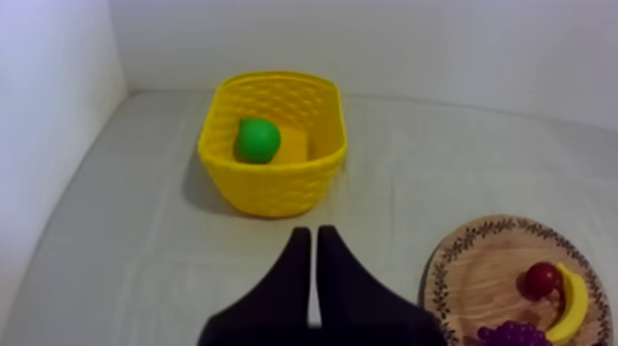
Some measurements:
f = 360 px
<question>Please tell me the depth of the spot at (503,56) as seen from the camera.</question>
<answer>62.9 cm</answer>
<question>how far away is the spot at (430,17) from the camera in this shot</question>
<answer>59.5 cm</answer>
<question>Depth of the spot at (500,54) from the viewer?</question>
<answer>62.8 cm</answer>
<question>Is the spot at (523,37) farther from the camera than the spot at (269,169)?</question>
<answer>yep</answer>
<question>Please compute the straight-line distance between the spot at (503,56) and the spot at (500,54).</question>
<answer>0.8 cm</answer>
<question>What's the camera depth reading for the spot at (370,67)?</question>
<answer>67.7 cm</answer>
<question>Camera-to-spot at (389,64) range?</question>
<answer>66.9 cm</answer>
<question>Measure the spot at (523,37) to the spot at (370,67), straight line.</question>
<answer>33.9 cm</answer>
